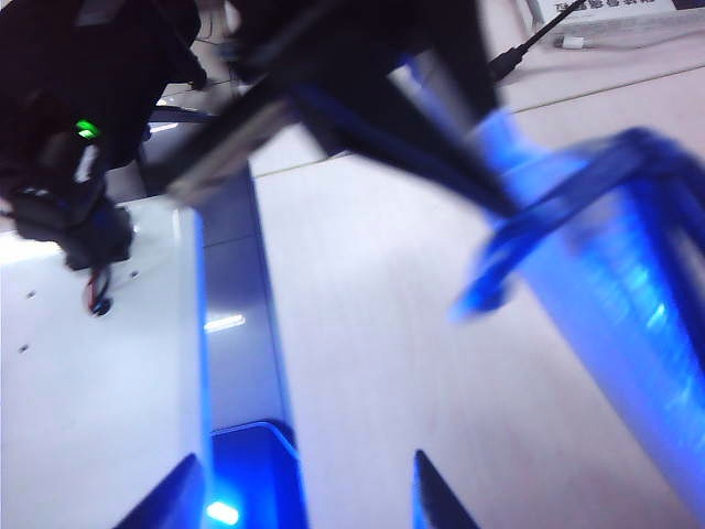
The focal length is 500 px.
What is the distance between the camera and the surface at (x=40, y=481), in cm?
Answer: roughly 37.2 centimeters
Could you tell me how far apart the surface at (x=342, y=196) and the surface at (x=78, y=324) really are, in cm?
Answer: roughly 25.4 centimeters
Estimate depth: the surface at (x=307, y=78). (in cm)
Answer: roughly 14.2 centimeters
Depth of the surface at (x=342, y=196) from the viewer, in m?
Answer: roughly 0.466 meters
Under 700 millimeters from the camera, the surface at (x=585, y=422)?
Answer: yes
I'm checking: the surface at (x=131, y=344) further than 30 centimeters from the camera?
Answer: yes
